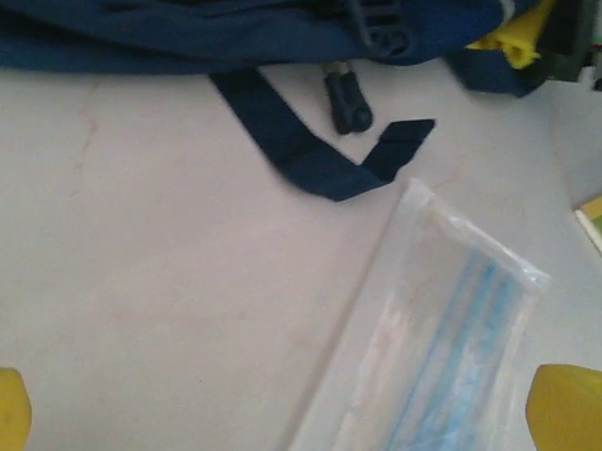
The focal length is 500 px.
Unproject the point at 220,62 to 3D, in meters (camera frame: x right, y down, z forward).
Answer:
(-0.035, -0.071, 0.213)

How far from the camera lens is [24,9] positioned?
0.167 meters

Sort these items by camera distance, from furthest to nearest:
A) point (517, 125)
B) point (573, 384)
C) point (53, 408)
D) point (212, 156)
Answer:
point (517, 125) → point (212, 156) → point (53, 408) → point (573, 384)

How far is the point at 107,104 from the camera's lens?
202 millimetres

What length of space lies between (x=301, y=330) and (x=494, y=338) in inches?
3.83

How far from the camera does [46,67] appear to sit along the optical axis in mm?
188

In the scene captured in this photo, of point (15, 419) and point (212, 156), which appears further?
point (212, 156)

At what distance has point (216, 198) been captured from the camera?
207mm

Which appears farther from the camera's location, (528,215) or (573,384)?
(528,215)

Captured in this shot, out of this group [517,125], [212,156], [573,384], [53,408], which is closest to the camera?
[573,384]

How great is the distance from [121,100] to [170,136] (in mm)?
26

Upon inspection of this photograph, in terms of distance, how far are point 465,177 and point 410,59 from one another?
6.9 cm

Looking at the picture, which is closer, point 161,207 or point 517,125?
point 161,207

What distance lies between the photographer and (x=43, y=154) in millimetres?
183

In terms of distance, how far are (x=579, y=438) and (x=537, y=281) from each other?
19.6cm

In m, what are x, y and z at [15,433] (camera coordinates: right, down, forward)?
(-0.053, 0.039, 0.090)

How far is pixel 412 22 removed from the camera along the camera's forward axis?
24.6 cm

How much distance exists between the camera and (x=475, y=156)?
283 millimetres

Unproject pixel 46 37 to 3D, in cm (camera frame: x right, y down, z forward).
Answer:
(-9.8, -7.2, 18.2)

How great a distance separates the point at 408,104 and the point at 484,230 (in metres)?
0.079

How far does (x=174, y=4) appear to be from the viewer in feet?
0.623

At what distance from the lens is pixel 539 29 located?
0.925 feet

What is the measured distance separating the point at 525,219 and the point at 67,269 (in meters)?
0.231
